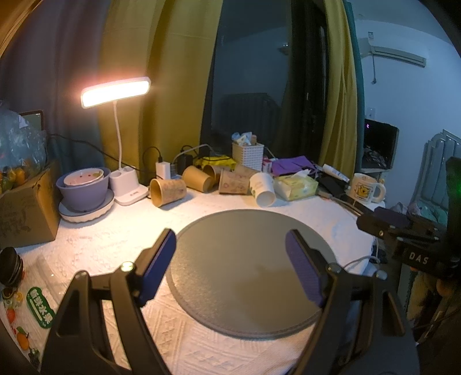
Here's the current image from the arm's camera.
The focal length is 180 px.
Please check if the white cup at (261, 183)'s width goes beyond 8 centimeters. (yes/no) no
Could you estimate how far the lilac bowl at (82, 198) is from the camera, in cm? Looks like 31.0 centimeters.
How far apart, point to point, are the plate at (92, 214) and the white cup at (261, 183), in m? I'd say 0.440 meters.
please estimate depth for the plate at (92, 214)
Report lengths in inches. It's roughly 12.4 inches from the lens.
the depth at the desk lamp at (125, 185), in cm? That's 44.7 centimeters.
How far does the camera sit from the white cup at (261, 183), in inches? Depth: 18.5 inches.
